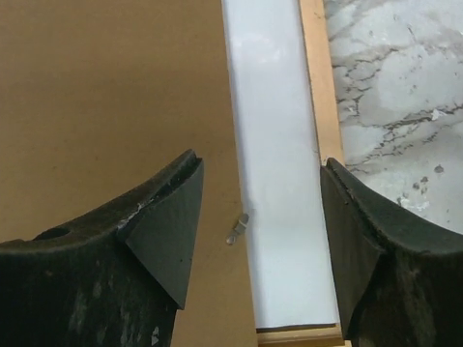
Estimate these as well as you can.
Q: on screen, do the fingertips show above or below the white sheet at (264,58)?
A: The fingertips appear below the white sheet at (264,58) in the photo.
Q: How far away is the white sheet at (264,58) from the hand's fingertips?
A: It measures 12 cm.
